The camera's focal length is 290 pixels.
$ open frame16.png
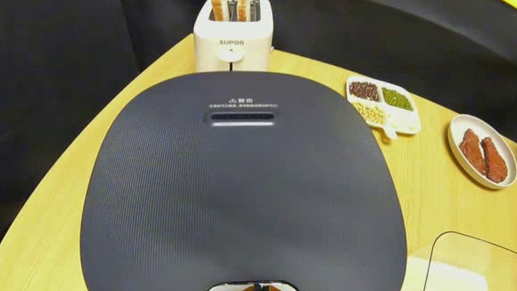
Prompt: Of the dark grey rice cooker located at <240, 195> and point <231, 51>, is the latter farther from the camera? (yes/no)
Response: yes

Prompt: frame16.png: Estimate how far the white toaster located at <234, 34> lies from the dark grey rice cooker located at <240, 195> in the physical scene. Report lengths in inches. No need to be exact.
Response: 12 inches

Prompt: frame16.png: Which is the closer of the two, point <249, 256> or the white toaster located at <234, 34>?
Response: point <249, 256>

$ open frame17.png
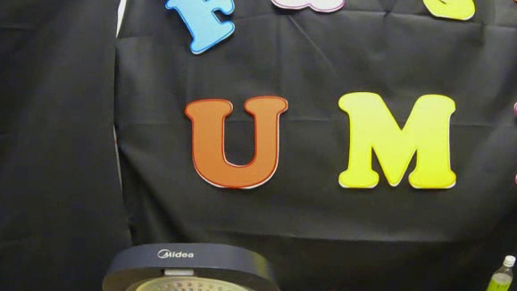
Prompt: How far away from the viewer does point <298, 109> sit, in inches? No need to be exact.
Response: 30 inches

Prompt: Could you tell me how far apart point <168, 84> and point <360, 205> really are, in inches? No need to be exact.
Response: 28 inches

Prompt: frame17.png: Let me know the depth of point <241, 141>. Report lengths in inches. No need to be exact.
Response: 32 inches

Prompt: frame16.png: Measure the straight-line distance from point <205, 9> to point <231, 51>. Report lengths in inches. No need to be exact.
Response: 5 inches

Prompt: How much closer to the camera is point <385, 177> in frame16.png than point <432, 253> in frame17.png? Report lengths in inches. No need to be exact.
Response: 18 inches

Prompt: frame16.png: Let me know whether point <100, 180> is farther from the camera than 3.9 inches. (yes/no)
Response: yes

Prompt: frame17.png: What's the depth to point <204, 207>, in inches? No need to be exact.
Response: 32 inches

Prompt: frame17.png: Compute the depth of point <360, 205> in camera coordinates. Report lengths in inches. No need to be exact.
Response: 28 inches

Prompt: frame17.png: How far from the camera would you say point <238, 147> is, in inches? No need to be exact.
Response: 32 inches

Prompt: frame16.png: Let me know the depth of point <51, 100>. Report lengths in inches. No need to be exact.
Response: 24 inches

